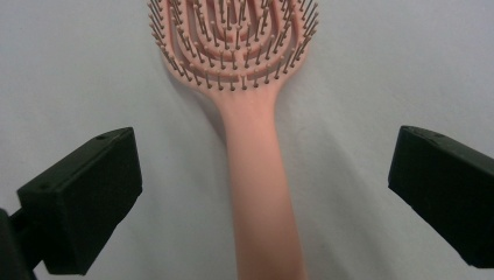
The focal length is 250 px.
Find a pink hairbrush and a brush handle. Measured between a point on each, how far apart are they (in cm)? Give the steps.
Pink hairbrush: at (232, 43), depth ~ 9.3 cm
Brush handle: at (269, 258), depth ~ 8.5 cm
Difference in the image plane ~ 7.6 cm
Depth difference = 9.3 - 8.5 = 0.8 cm
Total distance = sqrt(difference in the image plane**2 + depth difference**2) = sqrt(7.6**2 + 0.8**2) = 7.6 cm
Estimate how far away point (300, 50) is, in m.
0.096
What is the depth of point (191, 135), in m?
0.125
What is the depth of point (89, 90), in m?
0.126
